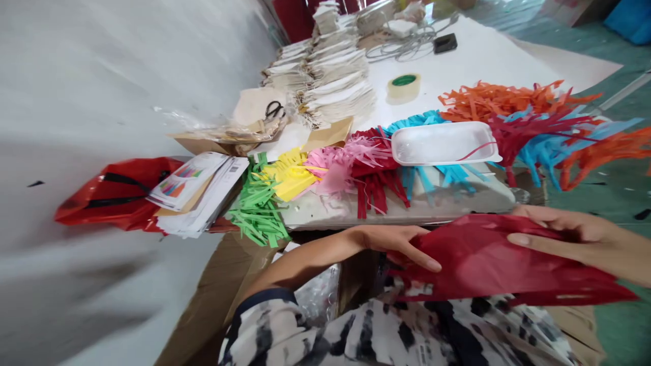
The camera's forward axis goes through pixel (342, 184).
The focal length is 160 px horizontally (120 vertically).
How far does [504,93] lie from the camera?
0.391 meters

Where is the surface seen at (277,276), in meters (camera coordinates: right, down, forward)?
(-0.108, 0.205, 0.267)

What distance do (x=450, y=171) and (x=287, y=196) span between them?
0.419m

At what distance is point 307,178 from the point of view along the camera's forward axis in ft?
1.493

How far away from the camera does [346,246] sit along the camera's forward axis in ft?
0.947

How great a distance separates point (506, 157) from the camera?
32.0 centimetres

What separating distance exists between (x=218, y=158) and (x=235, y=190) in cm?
16.4

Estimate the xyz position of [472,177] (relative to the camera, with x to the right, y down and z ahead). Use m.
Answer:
(0.289, -0.020, 0.353)

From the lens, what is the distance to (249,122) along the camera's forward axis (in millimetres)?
792

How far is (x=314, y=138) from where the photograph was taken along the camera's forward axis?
1.985 feet

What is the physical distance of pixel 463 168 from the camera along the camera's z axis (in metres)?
0.371

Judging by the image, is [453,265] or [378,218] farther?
[378,218]

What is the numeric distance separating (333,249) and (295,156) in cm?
42.0

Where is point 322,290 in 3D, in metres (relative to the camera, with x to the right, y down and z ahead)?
(-0.088, 0.639, 0.724)

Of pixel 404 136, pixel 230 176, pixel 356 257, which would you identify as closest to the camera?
pixel 404 136

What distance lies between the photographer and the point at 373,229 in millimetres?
273

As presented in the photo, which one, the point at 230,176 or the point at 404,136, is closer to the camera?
the point at 404,136

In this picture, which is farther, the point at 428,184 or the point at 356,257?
the point at 356,257

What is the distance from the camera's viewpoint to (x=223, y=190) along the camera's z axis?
0.530 m

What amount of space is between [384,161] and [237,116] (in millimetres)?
829

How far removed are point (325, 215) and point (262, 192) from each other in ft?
0.674

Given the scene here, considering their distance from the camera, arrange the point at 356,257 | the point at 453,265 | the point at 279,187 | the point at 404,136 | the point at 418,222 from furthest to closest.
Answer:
1. the point at 356,257
2. the point at 279,187
3. the point at 404,136
4. the point at 418,222
5. the point at 453,265

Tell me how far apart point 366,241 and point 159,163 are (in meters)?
0.819
